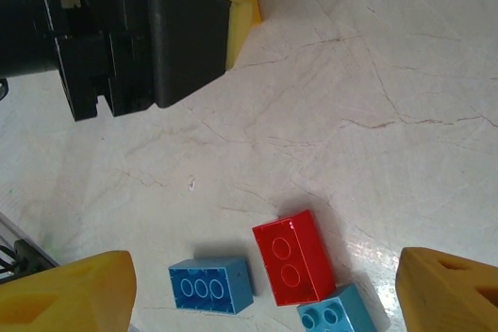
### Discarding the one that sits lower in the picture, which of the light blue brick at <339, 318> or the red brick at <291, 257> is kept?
the red brick

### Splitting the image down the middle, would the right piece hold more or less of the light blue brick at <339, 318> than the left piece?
more

